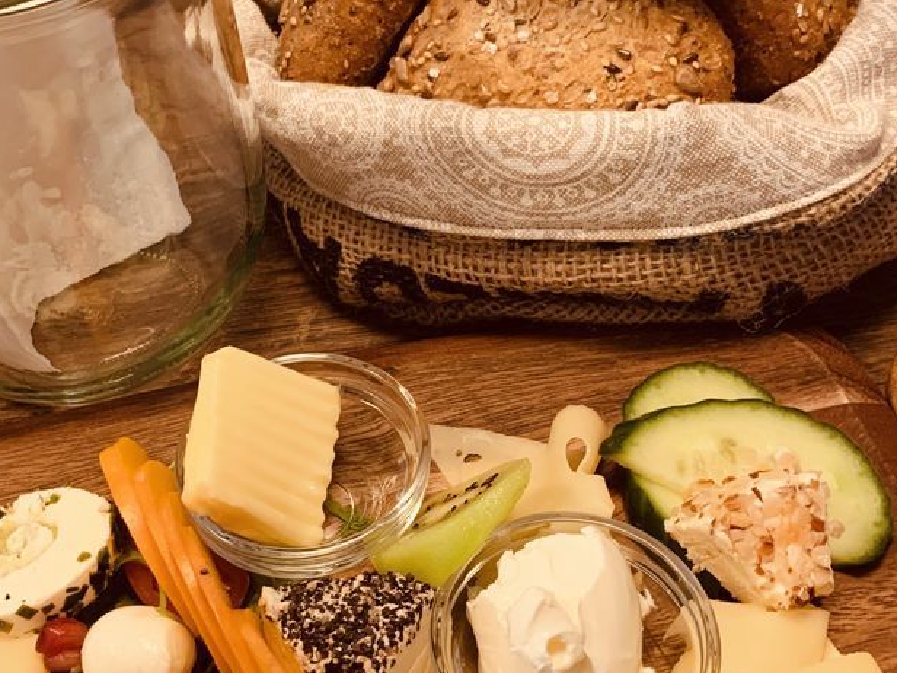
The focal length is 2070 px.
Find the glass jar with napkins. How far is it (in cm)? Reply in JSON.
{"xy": [15, 31], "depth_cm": 43.2}
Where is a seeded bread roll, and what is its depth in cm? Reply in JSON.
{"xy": [564, 22], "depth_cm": 50.9}
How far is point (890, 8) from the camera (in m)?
0.52
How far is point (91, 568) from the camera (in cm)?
46.4
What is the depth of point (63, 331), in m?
0.50
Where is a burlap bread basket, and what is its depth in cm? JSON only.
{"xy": [628, 166], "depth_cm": 48.6}
